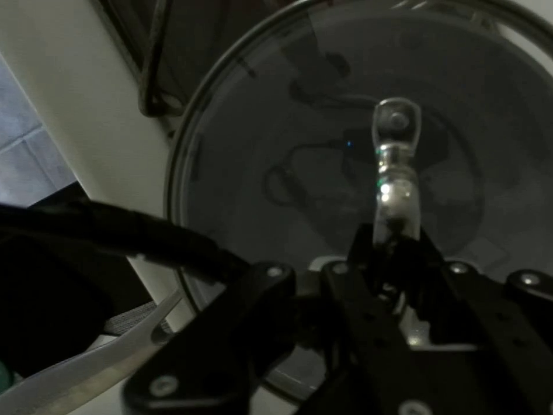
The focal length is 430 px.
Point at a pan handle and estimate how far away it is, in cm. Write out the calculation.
Position in the image: (79, 372)
Edge pixels: (71, 358), (94, 398)
Size in the image = √((94 - 71)² + (398 - 358)²) = 46 px
Actual size ≈ 2.3 cm
Depth = focal length · actual size / size in the image = 430 · 2.3 / 46 = 21.5 cm
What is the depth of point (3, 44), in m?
0.276
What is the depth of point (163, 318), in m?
0.233
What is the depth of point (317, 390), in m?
0.085
